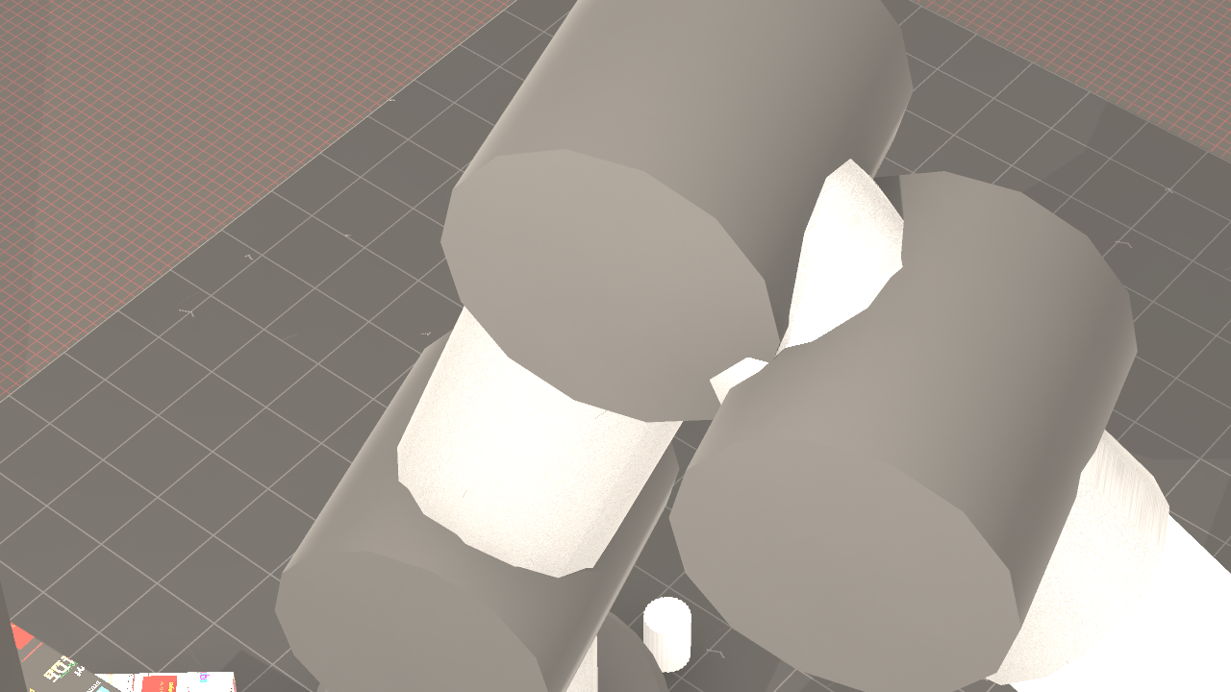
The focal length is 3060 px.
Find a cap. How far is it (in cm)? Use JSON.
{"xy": [668, 632], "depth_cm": 116.6}
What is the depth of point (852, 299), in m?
0.838
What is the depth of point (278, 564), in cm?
122.0
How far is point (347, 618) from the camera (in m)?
1.017
